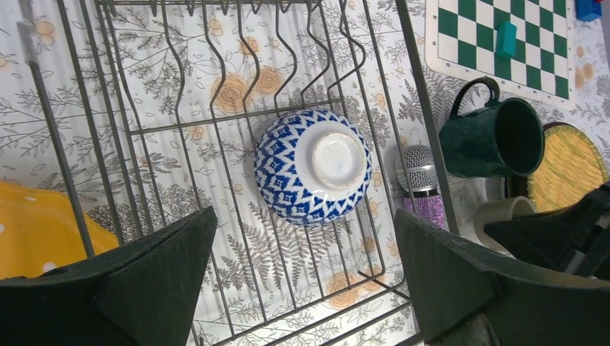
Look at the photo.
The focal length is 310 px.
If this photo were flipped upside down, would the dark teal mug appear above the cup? no
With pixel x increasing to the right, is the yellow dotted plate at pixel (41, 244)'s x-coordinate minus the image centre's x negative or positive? negative
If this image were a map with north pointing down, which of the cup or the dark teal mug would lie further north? the cup
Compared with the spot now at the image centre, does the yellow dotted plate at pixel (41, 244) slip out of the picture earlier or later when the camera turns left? later
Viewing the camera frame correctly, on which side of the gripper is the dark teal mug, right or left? right
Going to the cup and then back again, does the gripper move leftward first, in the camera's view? no
